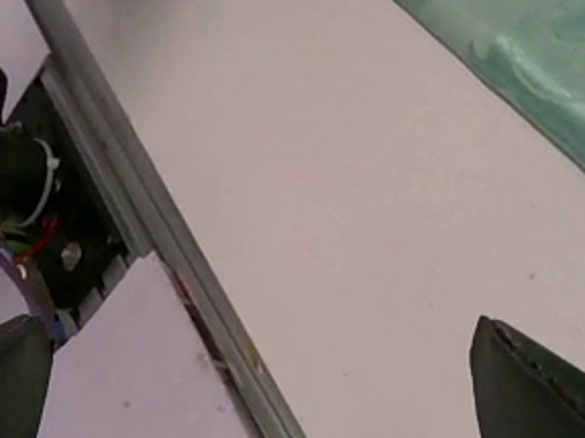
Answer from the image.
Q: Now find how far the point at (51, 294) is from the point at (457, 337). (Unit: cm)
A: 31.6 centimeters
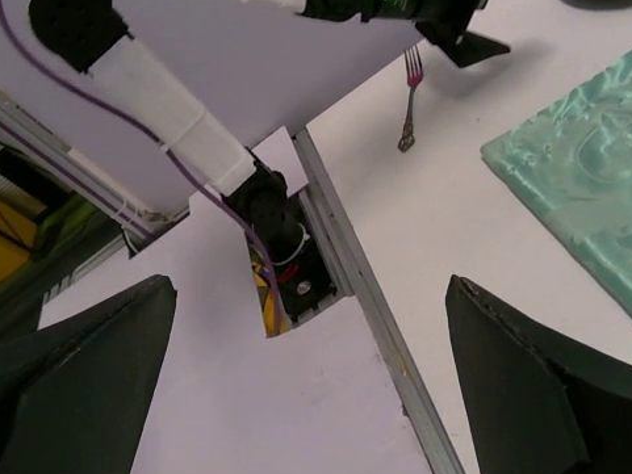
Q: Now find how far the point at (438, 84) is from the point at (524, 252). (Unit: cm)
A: 33.7 centimeters
